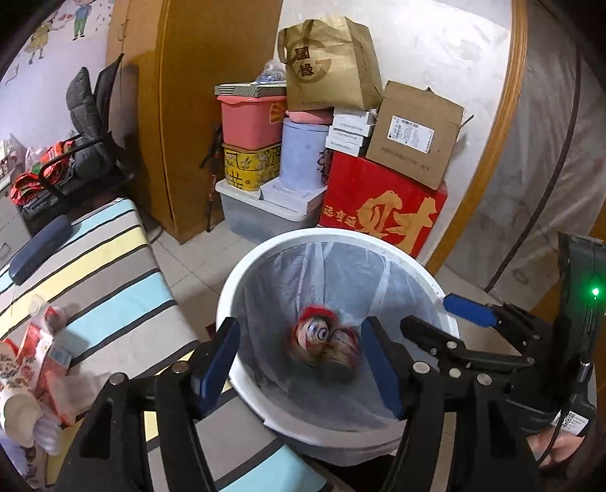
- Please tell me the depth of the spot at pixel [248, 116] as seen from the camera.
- Depth: 0.658 m.
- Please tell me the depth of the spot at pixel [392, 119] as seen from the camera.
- Depth: 0.529 m.
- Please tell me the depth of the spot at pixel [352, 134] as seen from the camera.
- Depth: 0.617 m.
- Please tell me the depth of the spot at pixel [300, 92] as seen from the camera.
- Depth: 0.589 m.
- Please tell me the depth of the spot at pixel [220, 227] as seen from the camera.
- Depth: 1.066 m.
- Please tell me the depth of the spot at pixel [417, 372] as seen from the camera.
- Depth: 0.069 m.
